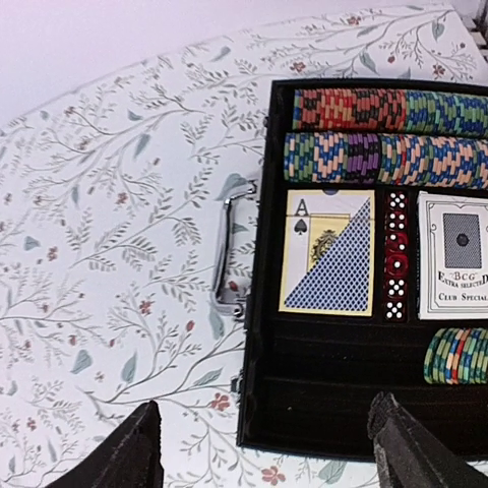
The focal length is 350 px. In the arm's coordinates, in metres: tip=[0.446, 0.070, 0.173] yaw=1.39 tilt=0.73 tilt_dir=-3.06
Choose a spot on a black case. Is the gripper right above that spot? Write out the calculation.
Black case: at (315, 370)
Spot straight below the gripper: (313, 368)
Offset right in the picture ≈ 0.002 m
Offset up in the picture ≈ -0.001 m
Picture right, in the arm's axes = (cos(yaw), sin(yaw)) = (cos(1.39), sin(1.39)) = (0.180, 0.984)
Picture up, in the arm's axes = (-sin(yaw), cos(yaw)) = (-0.984, 0.180)
Move = offset right * picture right + offset up * picture up = 0.002 * (0.180, 0.984) + (-0.001) * (-0.984, 0.180) = (0.001, 0.002) m
Goal = tip + move = (0.446, 0.070) + (0.001, 0.002) = (0.447, 0.072) m
Distance to move = sqrt(0.001^2 + 0.002^2) = 0.002 m
Lined up (within 0.02 m)? 0.002 < 0.02, so yes
